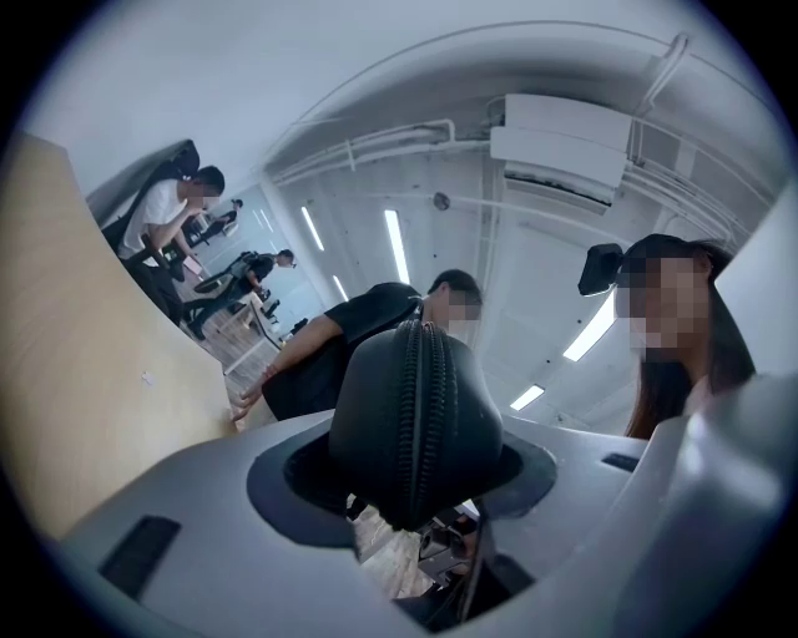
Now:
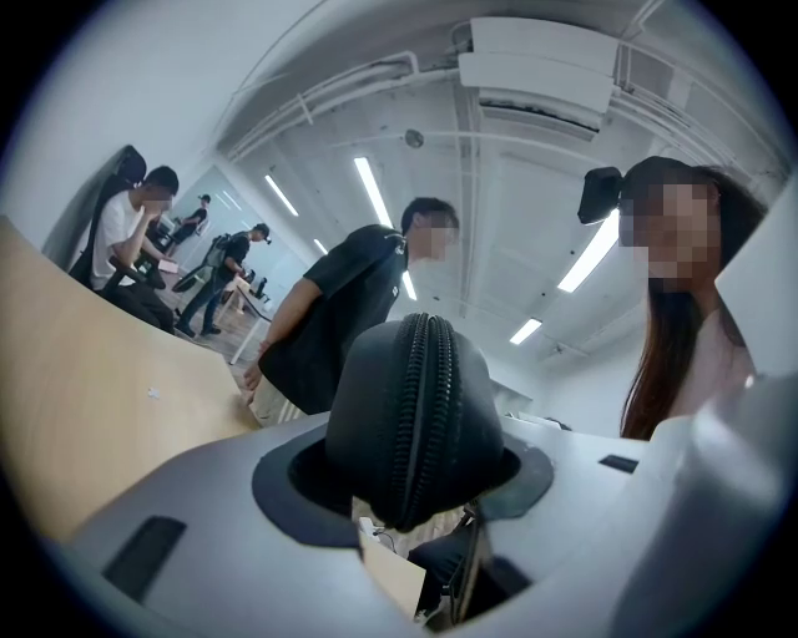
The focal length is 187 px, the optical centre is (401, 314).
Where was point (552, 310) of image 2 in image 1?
[556, 378]
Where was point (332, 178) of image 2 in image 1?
[361, 224]
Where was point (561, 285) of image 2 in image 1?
[566, 354]
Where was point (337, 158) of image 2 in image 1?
[369, 207]
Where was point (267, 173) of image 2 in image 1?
[304, 205]
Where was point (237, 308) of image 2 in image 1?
[244, 322]
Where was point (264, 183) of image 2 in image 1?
[300, 213]
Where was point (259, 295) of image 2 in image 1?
[269, 316]
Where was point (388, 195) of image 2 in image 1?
[410, 248]
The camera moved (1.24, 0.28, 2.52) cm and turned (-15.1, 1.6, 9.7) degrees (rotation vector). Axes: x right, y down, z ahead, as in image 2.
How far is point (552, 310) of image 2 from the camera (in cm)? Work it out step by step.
Same point in image 1: (556, 378)
Lens distortion: too large to triangulate
Depth ≈ 262.7 cm
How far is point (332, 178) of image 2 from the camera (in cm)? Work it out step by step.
Same point in image 1: (361, 224)
Lens distortion: too large to triangulate
Depth ≈ 308.8 cm
